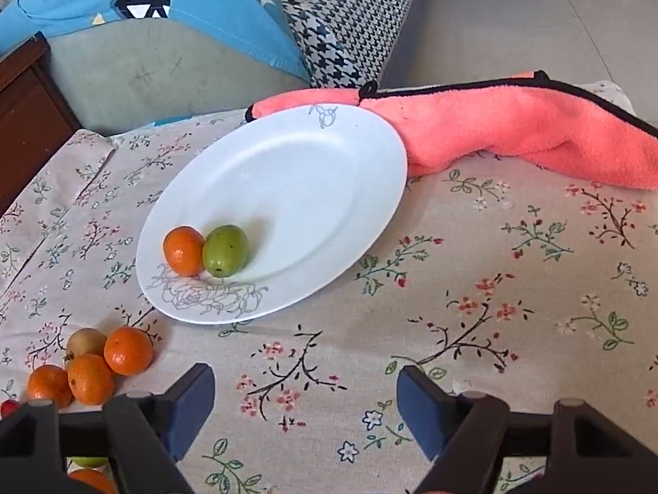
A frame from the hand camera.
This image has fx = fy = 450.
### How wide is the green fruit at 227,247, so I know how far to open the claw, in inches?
Around 1.1 inches.

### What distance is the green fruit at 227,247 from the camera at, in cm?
Around 27.3 centimetres.

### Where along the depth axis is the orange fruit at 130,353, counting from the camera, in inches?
Around 9.9 inches.

